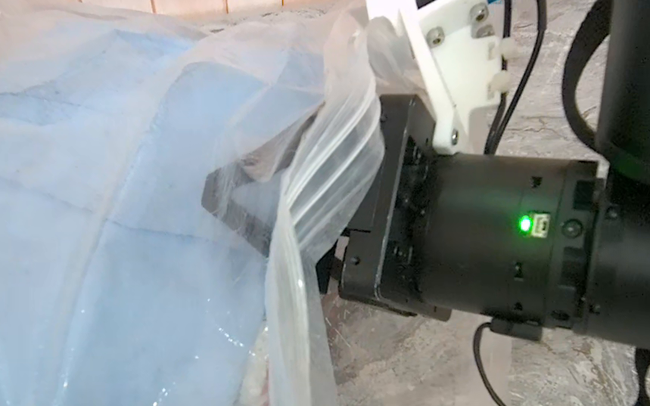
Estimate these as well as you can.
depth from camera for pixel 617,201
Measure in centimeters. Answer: 14.5 cm
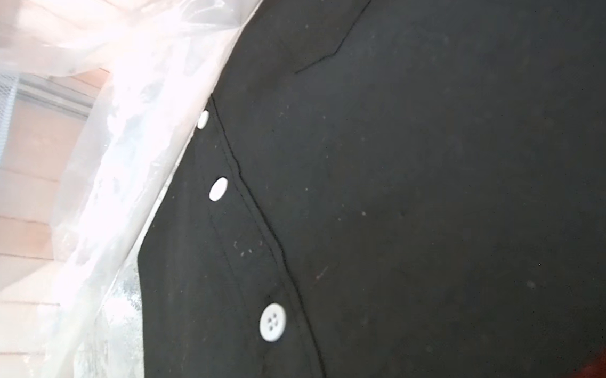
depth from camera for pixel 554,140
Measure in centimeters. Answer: 7.5 cm
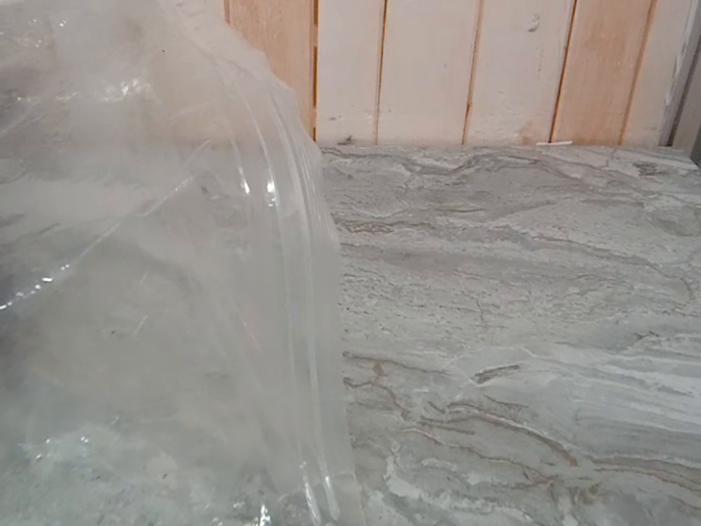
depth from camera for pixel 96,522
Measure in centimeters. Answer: 23.4 cm
